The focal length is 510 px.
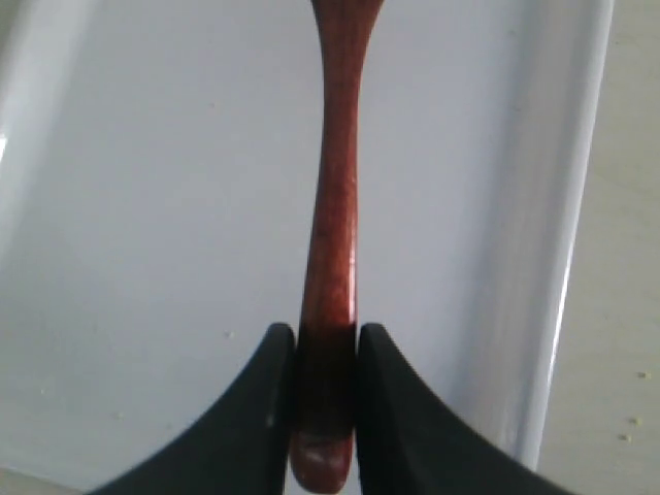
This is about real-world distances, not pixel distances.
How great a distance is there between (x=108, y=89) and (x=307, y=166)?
7.7 cm

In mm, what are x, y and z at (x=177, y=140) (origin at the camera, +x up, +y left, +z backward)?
(30, 53, -180)

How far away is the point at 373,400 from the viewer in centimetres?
8.8

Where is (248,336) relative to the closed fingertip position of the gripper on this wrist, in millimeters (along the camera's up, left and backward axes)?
(-5, 26, -49)

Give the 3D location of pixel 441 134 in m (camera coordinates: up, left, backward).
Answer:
(0.032, -0.041, -0.181)

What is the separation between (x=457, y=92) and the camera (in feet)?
0.603

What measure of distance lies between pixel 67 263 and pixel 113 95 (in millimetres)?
61

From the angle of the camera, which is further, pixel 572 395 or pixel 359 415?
pixel 572 395

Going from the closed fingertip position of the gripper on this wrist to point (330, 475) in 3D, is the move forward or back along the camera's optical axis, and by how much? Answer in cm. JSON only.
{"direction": "back", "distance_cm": 2.0}

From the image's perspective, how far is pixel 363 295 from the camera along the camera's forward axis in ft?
0.564

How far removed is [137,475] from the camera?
6.2 cm

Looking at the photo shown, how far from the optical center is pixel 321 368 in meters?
0.102

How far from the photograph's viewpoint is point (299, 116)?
0.182m

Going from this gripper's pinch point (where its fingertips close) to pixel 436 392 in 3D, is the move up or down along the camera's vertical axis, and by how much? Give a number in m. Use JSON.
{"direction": "down", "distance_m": 0.023}

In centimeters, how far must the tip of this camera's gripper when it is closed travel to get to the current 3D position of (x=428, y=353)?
6.0

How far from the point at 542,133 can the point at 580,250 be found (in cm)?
4.3

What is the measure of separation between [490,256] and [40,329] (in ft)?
0.500

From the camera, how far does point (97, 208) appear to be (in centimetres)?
17.6

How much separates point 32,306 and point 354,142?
0.418ft

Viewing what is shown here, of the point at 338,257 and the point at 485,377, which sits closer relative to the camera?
the point at 338,257

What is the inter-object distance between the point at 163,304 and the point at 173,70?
84 mm

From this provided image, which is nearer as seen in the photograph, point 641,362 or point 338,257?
point 338,257

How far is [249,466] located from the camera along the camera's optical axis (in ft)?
0.212

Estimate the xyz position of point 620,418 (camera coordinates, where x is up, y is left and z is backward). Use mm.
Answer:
(-62, -95, -166)

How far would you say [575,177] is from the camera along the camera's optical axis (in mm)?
177
